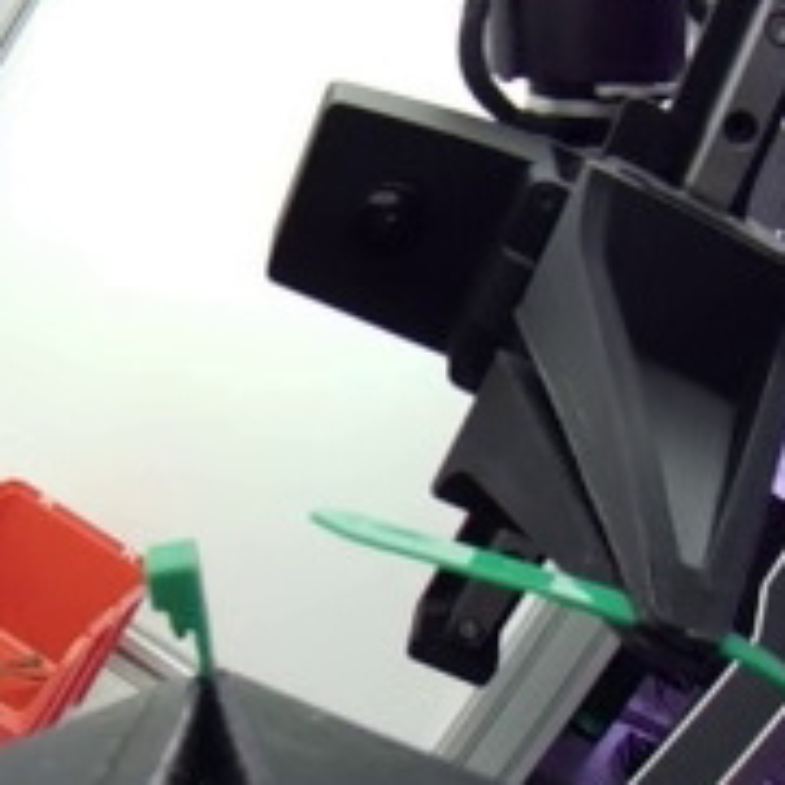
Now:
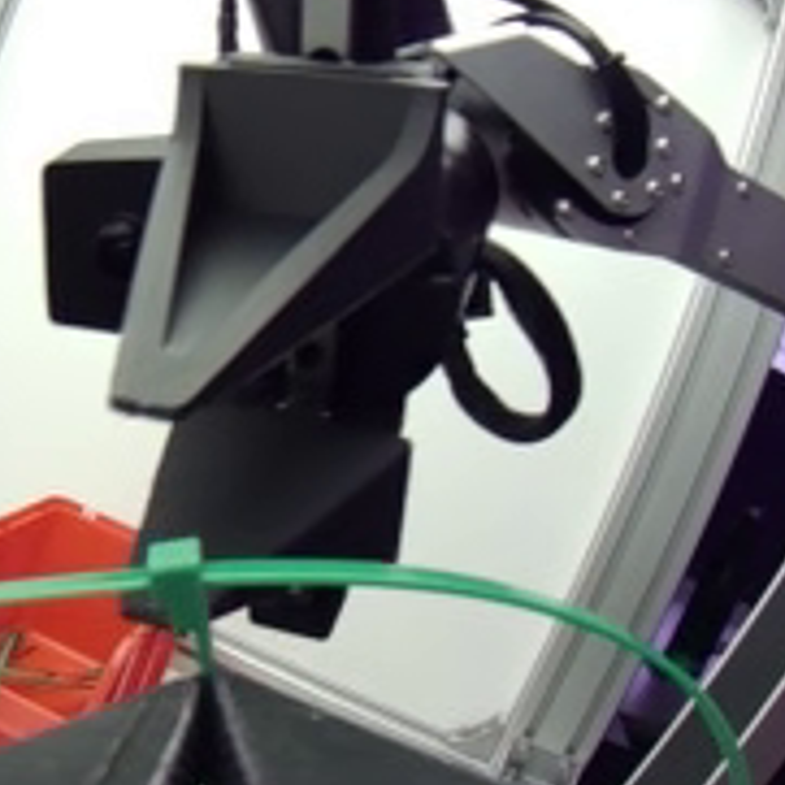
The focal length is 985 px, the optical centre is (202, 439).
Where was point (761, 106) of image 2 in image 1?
hidden
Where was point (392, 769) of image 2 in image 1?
on the gripper
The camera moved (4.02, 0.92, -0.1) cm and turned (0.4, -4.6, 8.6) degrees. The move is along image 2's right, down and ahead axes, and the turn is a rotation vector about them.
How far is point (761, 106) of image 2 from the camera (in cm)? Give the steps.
In image 1: hidden, so can't triangulate
Estimated depth ≈ 66.1 cm
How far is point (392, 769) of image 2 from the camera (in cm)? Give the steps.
In image 1: it moves with the camera, so can't triangulate
Estimated depth ≈ 7.0 cm
